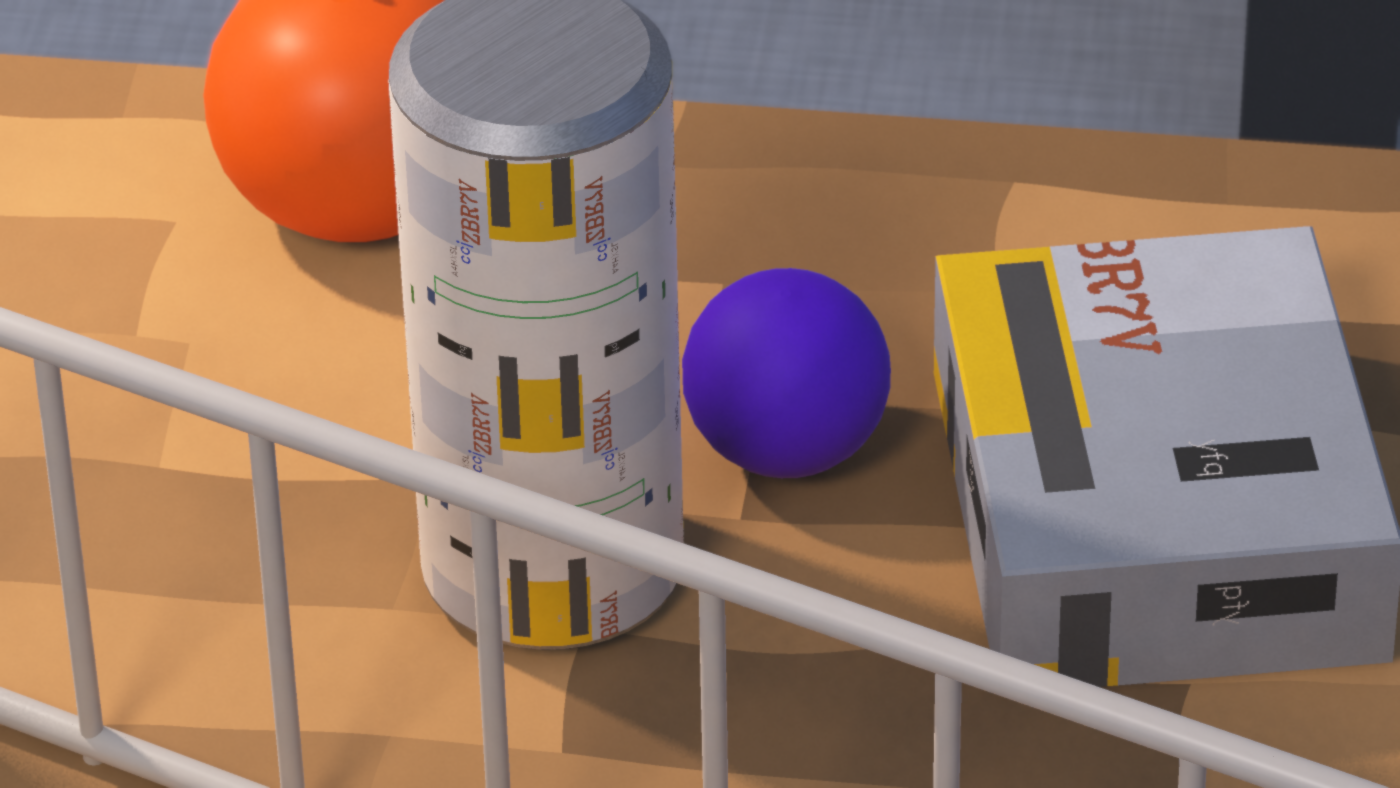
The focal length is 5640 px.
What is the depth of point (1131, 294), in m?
1.150
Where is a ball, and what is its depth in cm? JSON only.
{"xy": [786, 373], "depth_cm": 113.1}
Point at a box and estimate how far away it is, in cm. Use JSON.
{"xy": [1165, 458], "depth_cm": 111.3}
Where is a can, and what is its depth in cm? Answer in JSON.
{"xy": [541, 294], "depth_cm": 105.6}
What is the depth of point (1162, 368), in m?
1.133
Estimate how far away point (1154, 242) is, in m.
1.162
